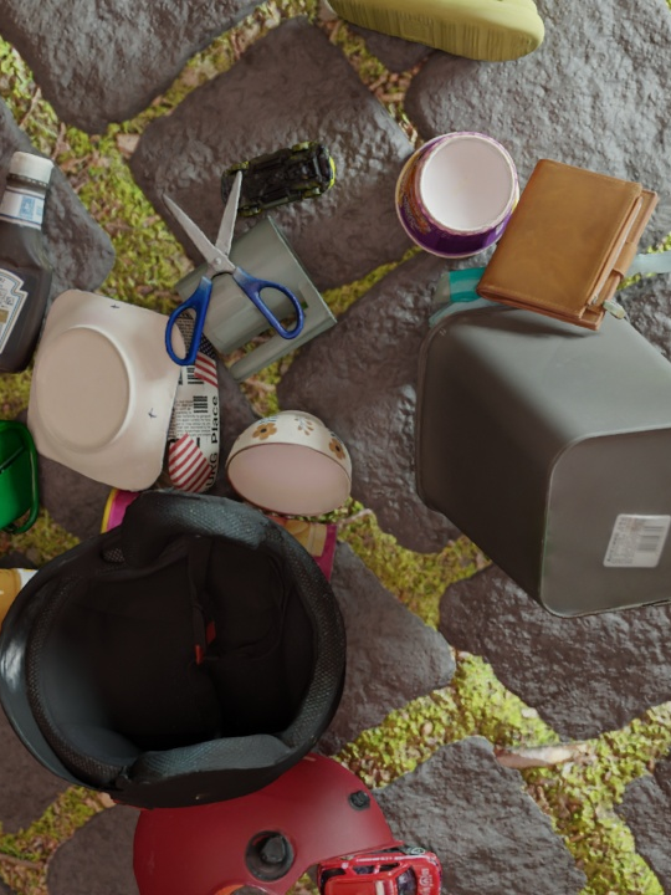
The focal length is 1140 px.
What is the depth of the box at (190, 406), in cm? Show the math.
Opposite edges: (192, 316), (172, 488)
Real size across the line of sight ≈ 15.6 cm
Size in pixels = √((192 − 172)² + (488 − 316)²) = 173 px
Depth = focal length × real size / size in pixels = 1140 × 15.6 / 173 = 102.8 cm
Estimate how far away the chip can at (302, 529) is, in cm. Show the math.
Opposite edges: (106, 499), (337, 547)
Real size across the line of sight ≈ 21.6 cm
Size in pixels = √((337 − 106)² + (547 − 499)²) = 236 px
Depth = focal length × real size / size in pixels = 1140 × 21.6 / 236 = 104.3 cm
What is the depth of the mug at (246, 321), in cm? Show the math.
Opposite edges: (238, 235), (309, 342)
Real size across the line of sight ≈ 11.2 cm
Size in pixels = √((309 − 238)² + (342 − 235)²) = 128 px
Depth = focal length × real size / size in pixels = 1140 × 11.2 / 128 = 99.8 cm
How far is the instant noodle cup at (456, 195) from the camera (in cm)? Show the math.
Opposite edges: (456, 132), (456, 258)
Real size across the line of sight ≈ 10.9 cm
Size in pixels = 258 − 132 = 126 px
Depth = focal length × real size / size in pixels = 1140 × 10.9 / 126 = 98.6 cm
